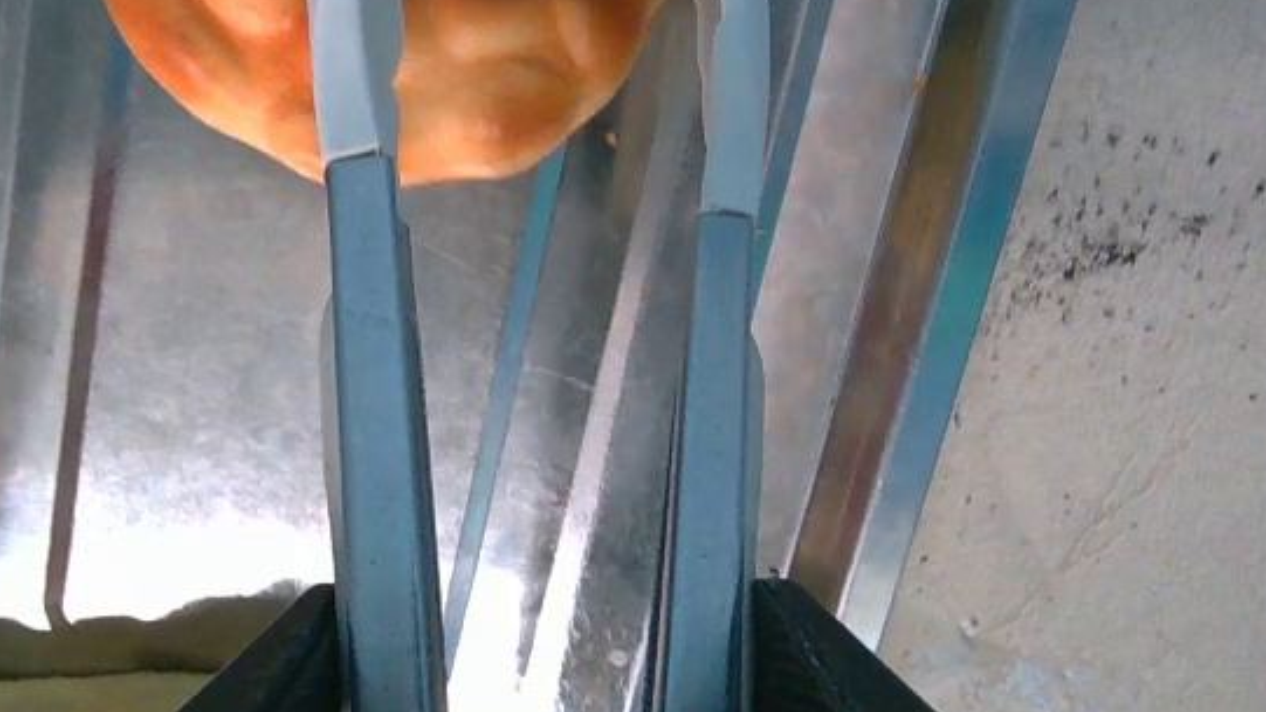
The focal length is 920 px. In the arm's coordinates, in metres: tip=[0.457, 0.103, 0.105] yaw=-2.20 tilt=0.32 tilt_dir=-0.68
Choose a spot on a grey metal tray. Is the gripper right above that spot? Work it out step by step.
Grey metal tray: pixel (57, 291)
Spot straight below the gripper: (546, 399)
Error right in the picture ≈ -0.100 m
Error up in the picture ≈ 0.024 m
Picture right, in the arm's axes = (cos(yaw), sin(yaw)) = (cos(-2.20), sin(-2.20)) = (-0.589, -0.808)
Picture up, in the arm's axes = (-sin(yaw), cos(yaw)) = (0.808, -0.589)
Move = error right × picture right + error up × picture up = -0.100 × (-0.589, -0.808) + 0.024 × (0.808, -0.589) = (0.078, 0.067) m
Target = tip + move = (0.457, 0.103) + (0.078, 0.067) = (0.535, 0.170) m
Length of the move = √(0.078² + 0.067²) = 0.103 m
Lined up (within 0.02 m)? 0.103 ≥ 0.02, so no
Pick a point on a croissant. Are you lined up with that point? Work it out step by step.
Croissant: pixel (525, 22)
Spot straight below the gripper: (546, 399)
Error right in the picture ≈ -0.003 m
Error up in the picture ≈ 0.071 m
Picture right, in the arm's axes = (cos(yaw), sin(yaw)) = (cos(-2.20), sin(-2.20)) = (-0.589, -0.808)
Picture up, in the arm's axes = (-sin(yaw), cos(yaw)) = (0.808, -0.589)
Move = error right × picture right + error up × picture up = -0.003 × (-0.589, -0.808) + 0.071 × (0.808, -0.589) = (0.059, -0.039) m
Target = tip + move = (0.457, 0.103) + (0.059, -0.039) = (0.516, 0.064) m
Length of the move = √(0.059² + (-0.039)²) = 0.071 m
Lined up (within 0.02 m)? 0.071 ≥ 0.02, so no
